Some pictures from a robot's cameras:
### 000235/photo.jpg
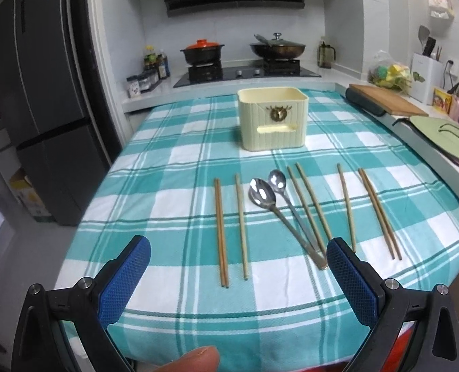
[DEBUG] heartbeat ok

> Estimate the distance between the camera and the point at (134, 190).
The image puts the point at (134, 190) at a depth of 17.1 inches.
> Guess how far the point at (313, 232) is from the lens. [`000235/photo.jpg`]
The point at (313, 232) appears at a camera distance of 12.0 inches.
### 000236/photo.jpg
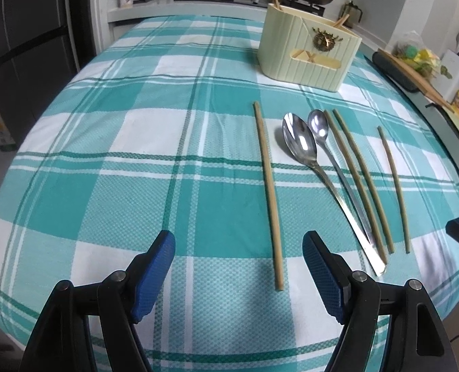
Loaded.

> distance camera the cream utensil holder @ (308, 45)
The range from the camera to the cream utensil holder @ (308, 45) is 10.4 inches.
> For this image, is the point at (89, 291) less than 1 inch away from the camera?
nope
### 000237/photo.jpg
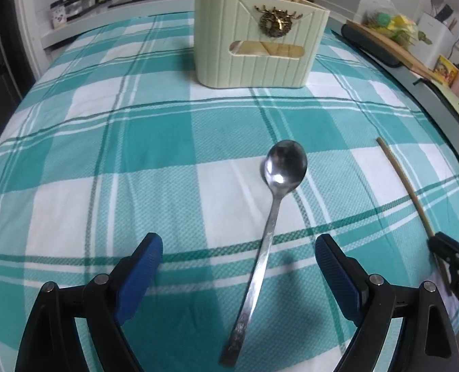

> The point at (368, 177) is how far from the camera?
From the lens, the point at (368, 177) is about 7.5 inches away.
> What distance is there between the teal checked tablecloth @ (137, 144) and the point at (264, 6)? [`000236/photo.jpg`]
Measured point to point, the teal checked tablecloth @ (137, 144) and the point at (264, 6) are 32.6 inches apart.
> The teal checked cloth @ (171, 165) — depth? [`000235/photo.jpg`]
The teal checked cloth @ (171, 165) sits 19.5 inches from the camera.
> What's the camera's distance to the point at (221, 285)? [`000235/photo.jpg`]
Looking through the camera, the point at (221, 285) is about 10.1 inches away.
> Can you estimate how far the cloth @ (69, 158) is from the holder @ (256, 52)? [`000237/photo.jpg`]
The distance separating the holder @ (256, 52) and the cloth @ (69, 158) is roughly 9.5 inches.
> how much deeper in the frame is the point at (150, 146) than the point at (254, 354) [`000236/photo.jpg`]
The point at (150, 146) is more remote from the camera than the point at (254, 354) by 3.9 inches.
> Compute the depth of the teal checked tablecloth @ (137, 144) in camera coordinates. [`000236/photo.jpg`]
Seen from the camera, the teal checked tablecloth @ (137, 144) lies at a depth of 8.2 inches.
